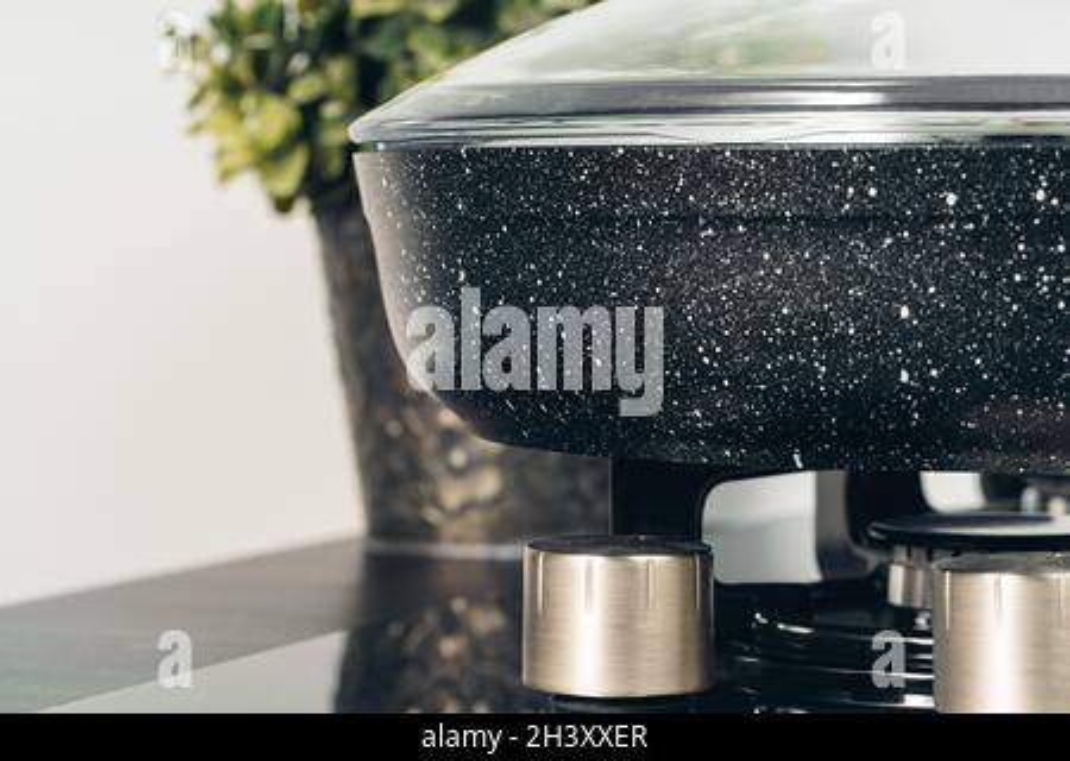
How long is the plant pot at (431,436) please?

Around 0.132 m long.

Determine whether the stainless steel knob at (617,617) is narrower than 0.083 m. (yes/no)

Yes

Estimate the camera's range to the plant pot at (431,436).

Looks like 1.081 m.

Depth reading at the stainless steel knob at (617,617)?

The depth is 0.687 m.

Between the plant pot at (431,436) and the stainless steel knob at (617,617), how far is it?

It comes to 0.399 m.

